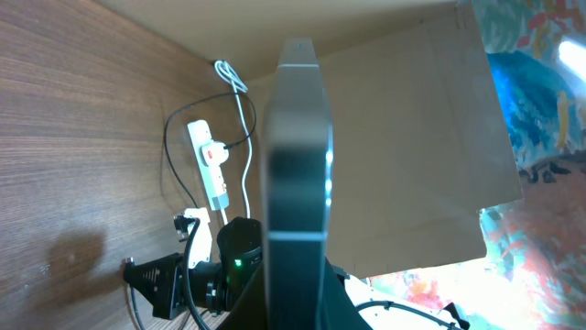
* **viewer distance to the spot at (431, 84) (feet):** 3.0
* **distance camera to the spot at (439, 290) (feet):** 7.7
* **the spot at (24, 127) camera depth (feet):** 1.1
